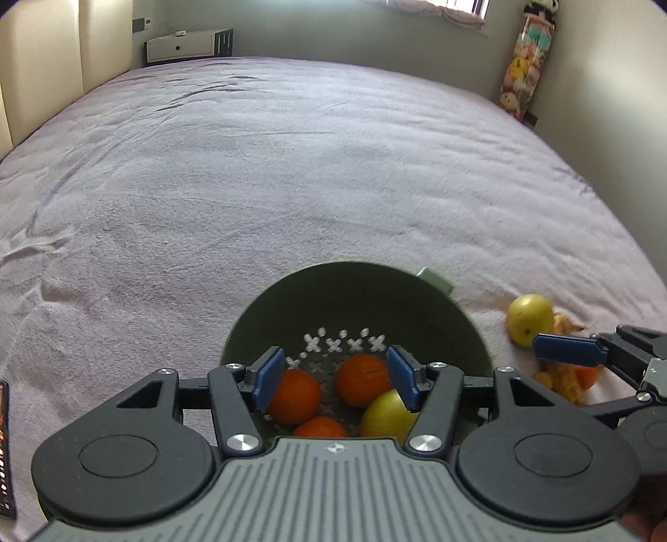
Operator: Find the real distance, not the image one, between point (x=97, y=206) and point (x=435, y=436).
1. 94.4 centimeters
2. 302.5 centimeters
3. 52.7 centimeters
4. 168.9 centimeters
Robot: 3
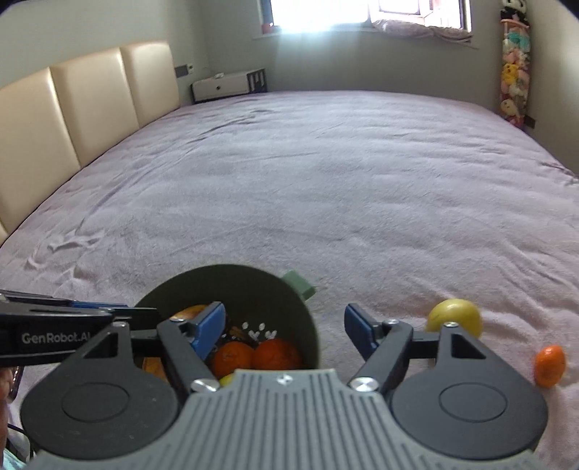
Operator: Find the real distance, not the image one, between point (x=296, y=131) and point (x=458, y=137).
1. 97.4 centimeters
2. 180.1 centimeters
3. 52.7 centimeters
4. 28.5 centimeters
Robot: 3
